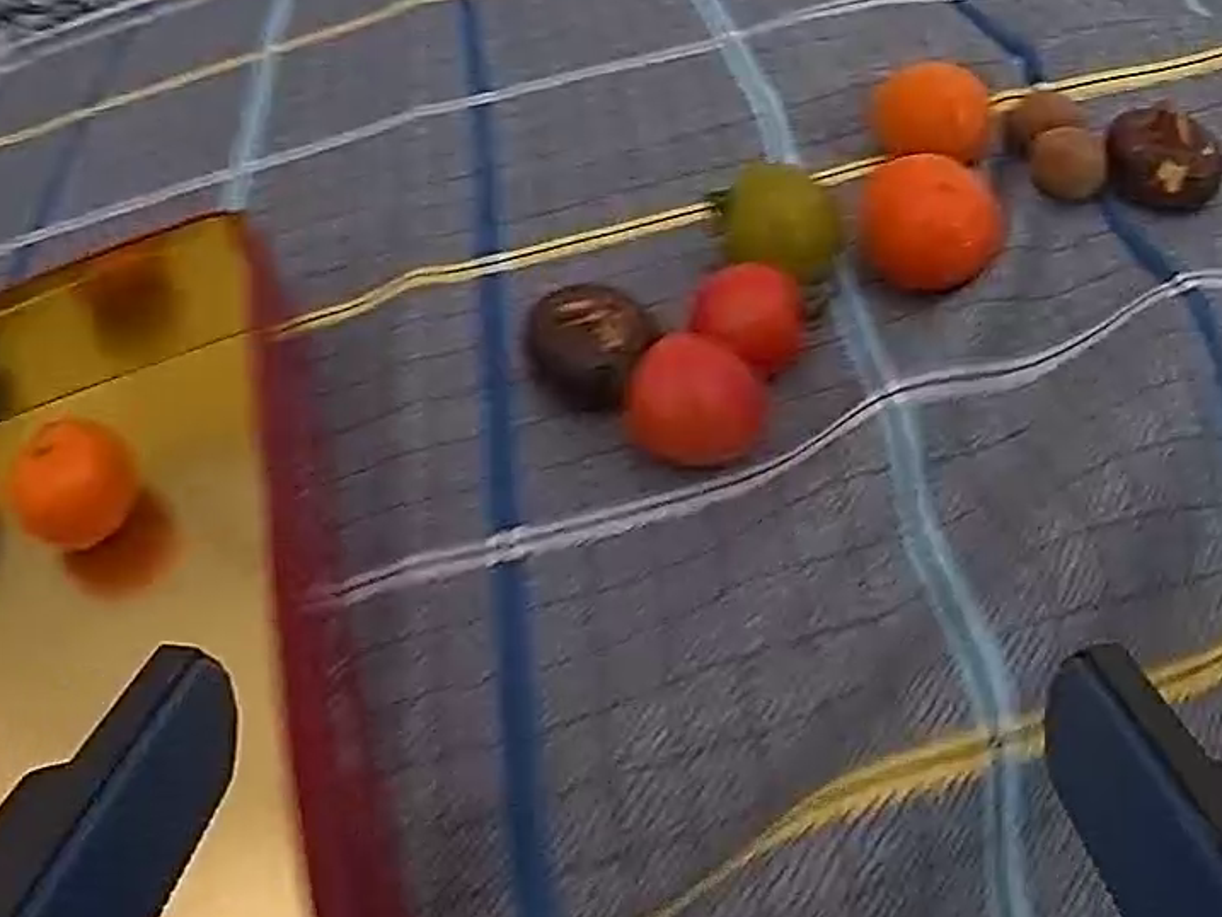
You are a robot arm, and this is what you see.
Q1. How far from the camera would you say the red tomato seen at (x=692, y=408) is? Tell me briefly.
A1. From the lens, the red tomato seen at (x=692, y=408) is about 25.4 centimeters away.

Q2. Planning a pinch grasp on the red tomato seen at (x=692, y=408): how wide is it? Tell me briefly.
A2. The span of the red tomato seen at (x=692, y=408) from edge to edge is 3.5 centimeters.

